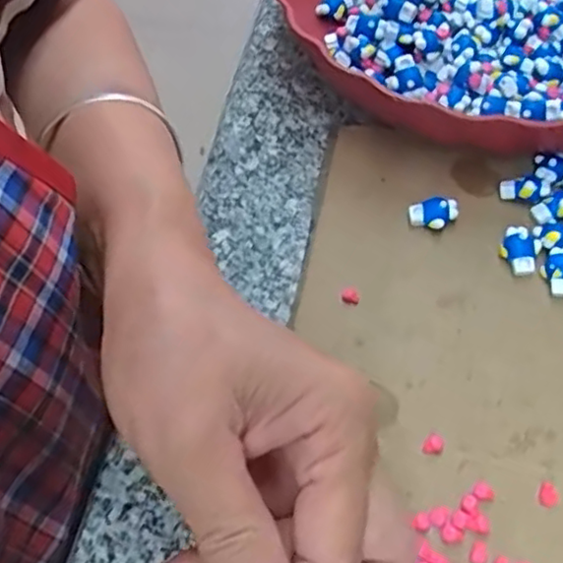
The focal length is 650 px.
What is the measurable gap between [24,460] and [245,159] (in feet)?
0.62

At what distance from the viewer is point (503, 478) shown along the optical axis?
0.798ft

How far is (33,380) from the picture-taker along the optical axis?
0.20 meters

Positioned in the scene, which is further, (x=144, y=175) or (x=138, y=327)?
(x=144, y=175)

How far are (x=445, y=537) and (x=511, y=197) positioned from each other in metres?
0.16

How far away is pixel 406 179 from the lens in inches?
12.48

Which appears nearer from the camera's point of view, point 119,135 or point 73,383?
point 73,383

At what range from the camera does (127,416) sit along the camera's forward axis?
17.4cm

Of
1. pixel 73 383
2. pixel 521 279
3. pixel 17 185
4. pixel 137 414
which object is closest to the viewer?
pixel 137 414

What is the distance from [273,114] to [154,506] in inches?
8.22

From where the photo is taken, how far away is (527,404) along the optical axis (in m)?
0.26

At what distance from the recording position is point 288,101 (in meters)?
0.36

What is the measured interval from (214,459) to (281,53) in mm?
273

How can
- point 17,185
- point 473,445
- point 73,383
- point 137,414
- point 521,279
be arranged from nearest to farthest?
point 137,414
point 17,185
point 73,383
point 473,445
point 521,279

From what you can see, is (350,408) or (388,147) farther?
(388,147)

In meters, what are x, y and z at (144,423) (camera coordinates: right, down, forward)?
(-0.036, 0.037, 0.171)

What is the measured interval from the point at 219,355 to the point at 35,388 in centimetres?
6.4

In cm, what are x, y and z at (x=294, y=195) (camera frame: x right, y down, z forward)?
(0.7, -4.3, 32.2)

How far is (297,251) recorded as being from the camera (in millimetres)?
306

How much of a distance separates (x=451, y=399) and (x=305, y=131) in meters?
0.16

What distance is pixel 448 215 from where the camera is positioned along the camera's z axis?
11.69 inches

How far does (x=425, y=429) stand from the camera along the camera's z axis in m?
0.26

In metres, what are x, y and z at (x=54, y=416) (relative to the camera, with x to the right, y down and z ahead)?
(-0.074, 0.044, 0.214)
